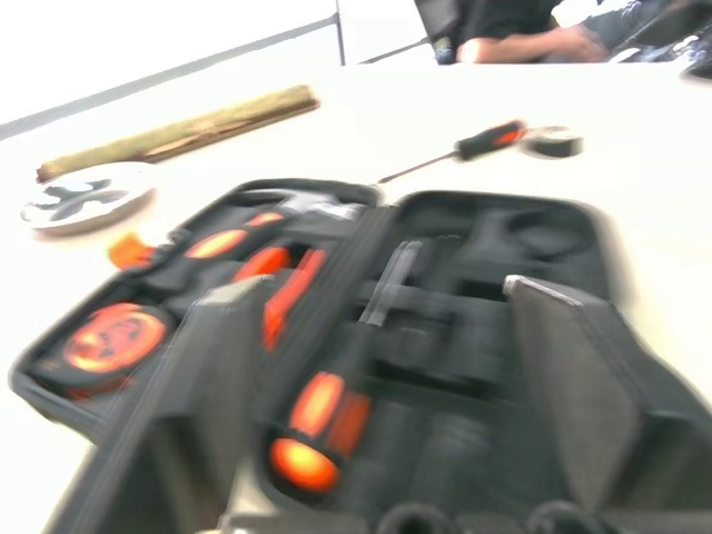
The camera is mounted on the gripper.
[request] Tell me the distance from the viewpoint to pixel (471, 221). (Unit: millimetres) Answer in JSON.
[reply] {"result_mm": 302}
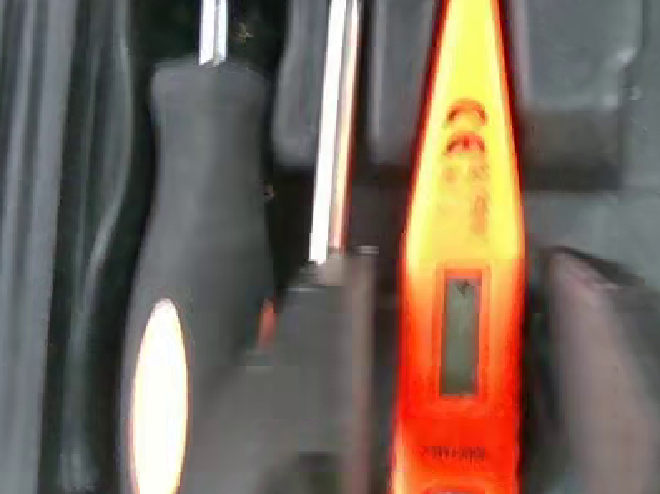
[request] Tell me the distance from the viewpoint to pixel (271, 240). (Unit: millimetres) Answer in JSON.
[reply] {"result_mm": 110}
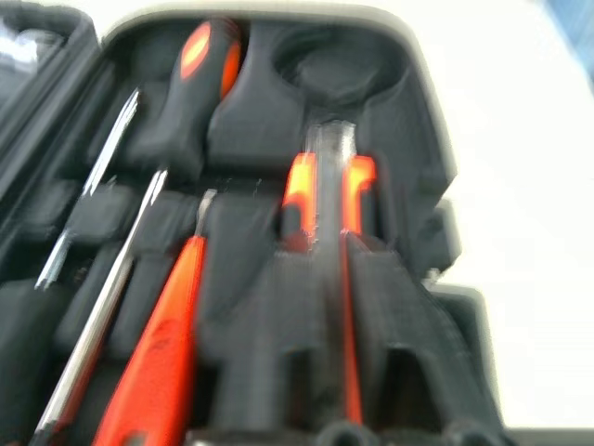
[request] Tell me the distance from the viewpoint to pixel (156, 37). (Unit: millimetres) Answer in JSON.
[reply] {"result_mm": 182}
